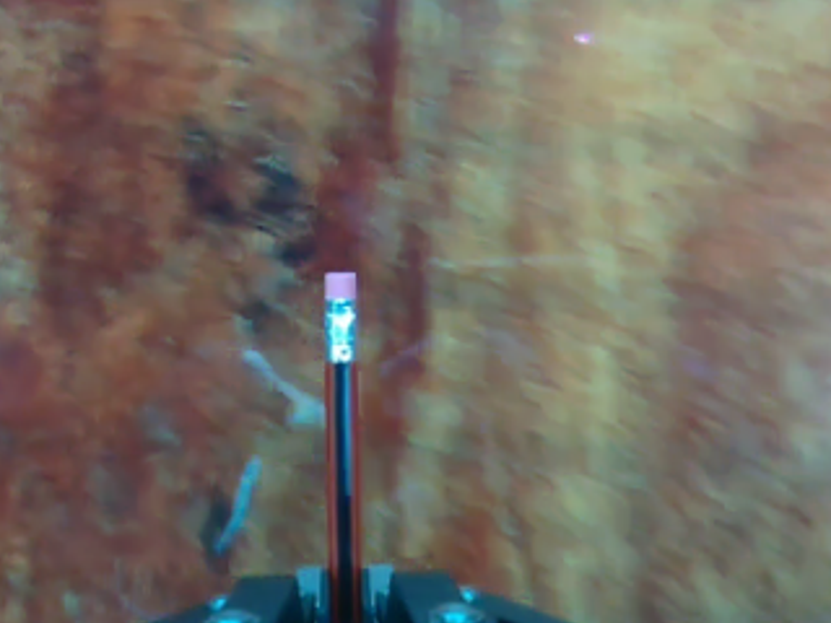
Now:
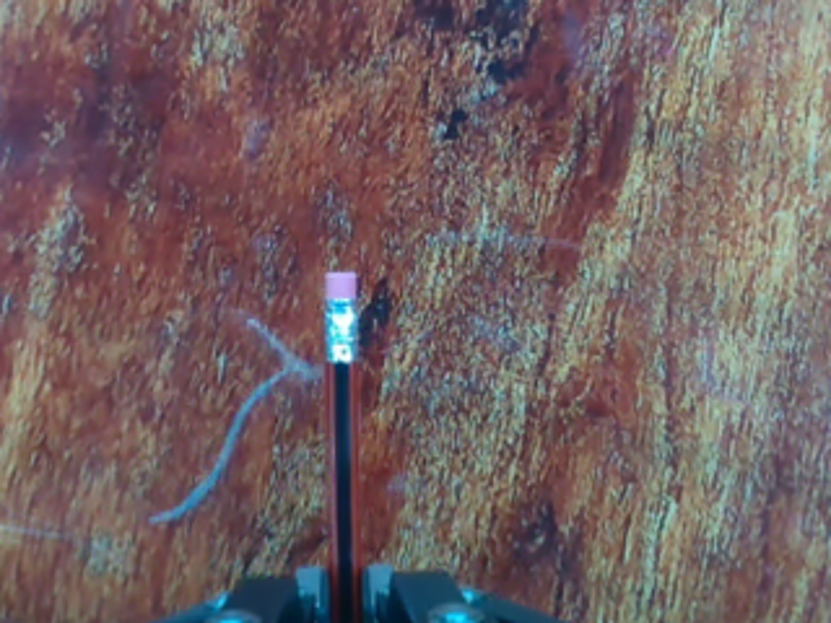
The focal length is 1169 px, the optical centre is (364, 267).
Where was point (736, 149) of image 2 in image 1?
[537, 292]
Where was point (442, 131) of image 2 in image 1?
[247, 325]
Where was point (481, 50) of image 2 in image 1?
[270, 238]
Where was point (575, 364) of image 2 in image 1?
[420, 537]
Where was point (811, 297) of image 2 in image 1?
[639, 427]
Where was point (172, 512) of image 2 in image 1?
out of view
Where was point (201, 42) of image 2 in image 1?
out of view
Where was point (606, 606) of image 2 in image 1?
out of view
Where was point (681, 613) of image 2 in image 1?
out of view
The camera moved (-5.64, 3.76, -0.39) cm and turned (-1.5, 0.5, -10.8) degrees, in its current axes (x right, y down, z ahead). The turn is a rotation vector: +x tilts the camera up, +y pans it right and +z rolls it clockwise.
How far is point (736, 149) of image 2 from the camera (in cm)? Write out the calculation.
In image 1: (537, 292)
Lens distortion: small
Without the rotation = (537, 292) rotated by (1.5, -0.5, 10.8) degrees = (522, 293)
Shift in x = 522 - 736 = -214 px
Pixels from centre = 522 - 364 = 158 px
Depth = (focal length × move right - pixels from centre × move ahead) / shift = (1169 × (-5.64) - 158 × (-0.39)) / (-214) = (-6593.16 - (-61.62)) / (-214) = -6531.54 / (-214) = 30.5 cm
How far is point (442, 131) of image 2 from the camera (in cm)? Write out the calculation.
In image 1: (247, 325)
Lens distortion: small
Without the rotation = (247, 325) rotated by (1.5, -0.5, 10.8) degrees = (231, 271)
Shift in x = 231 - 442 = -211 px
Pixels from centre = 231 - 364 = -133 px
Depth = (focal length × move right - pixels from centre × move ahead) / shift = (1169 × (-5.64) - (-133) × (-0.39)) / (-211) = (-6593.16 - 51.87) / (-211) = -6645.03 / (-211) = 31.5 cm
